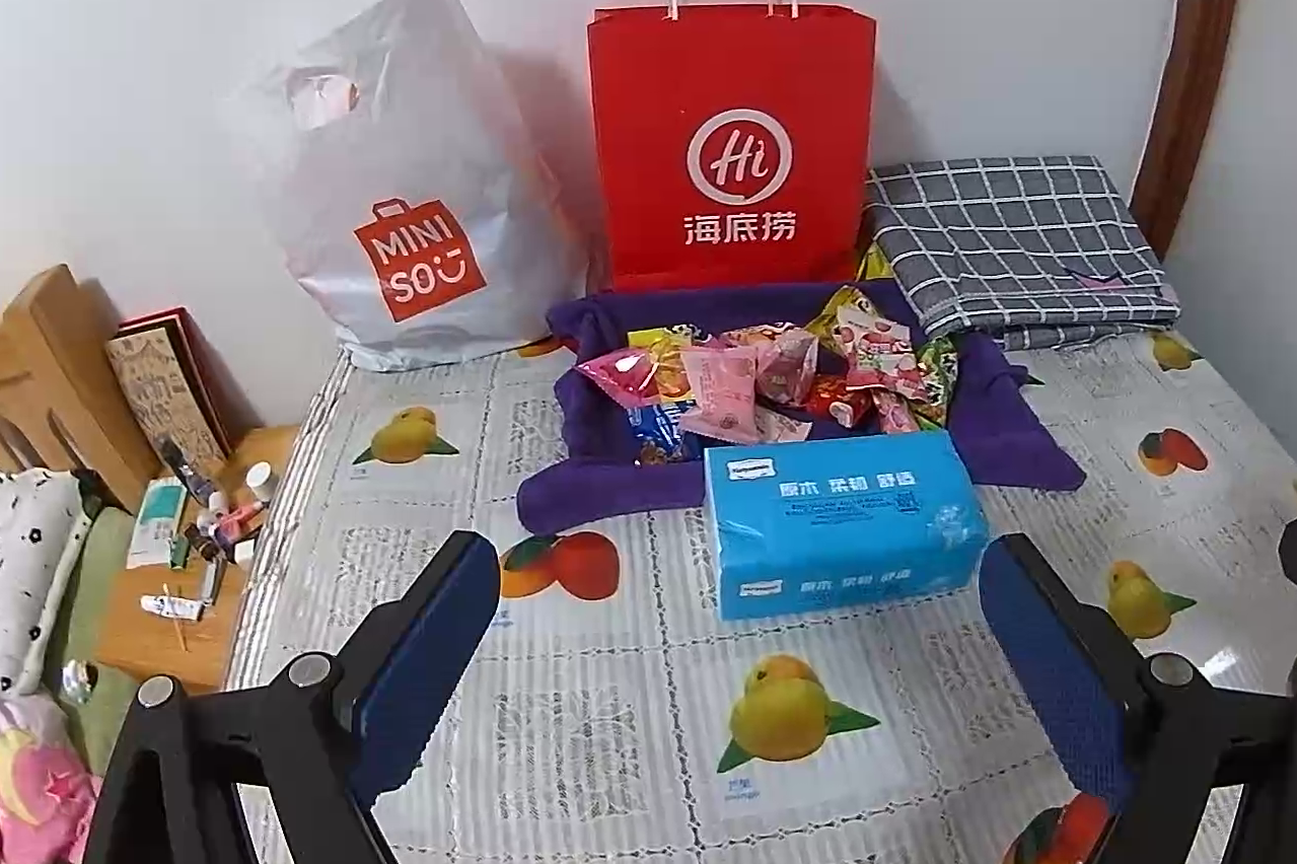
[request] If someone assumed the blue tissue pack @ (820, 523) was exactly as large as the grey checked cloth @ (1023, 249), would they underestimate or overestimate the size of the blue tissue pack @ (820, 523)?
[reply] overestimate
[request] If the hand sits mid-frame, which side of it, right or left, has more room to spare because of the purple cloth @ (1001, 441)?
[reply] left
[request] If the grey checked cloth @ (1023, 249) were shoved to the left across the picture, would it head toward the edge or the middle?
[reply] the middle
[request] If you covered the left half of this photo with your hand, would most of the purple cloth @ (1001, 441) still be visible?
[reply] yes
